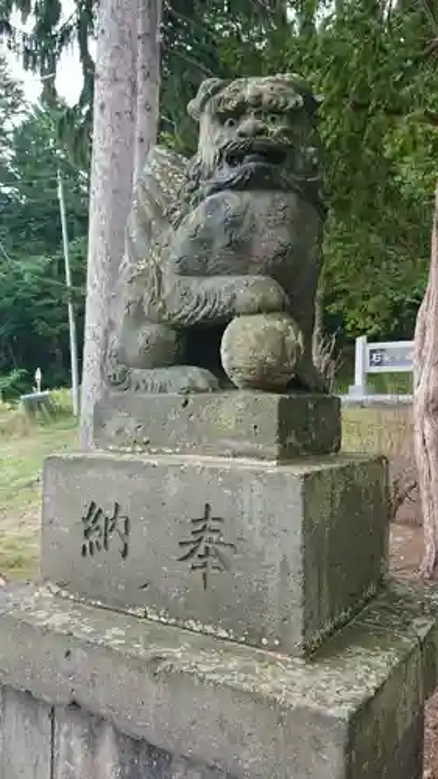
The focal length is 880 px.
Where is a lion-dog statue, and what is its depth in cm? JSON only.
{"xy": [220, 239], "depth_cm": 211.4}
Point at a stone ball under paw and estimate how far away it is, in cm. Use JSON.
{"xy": [261, 351], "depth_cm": 196.8}
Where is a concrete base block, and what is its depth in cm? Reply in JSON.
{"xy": [220, 541], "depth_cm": 194.6}
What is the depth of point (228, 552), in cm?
193.7
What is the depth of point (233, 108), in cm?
206.6
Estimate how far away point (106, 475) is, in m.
2.130
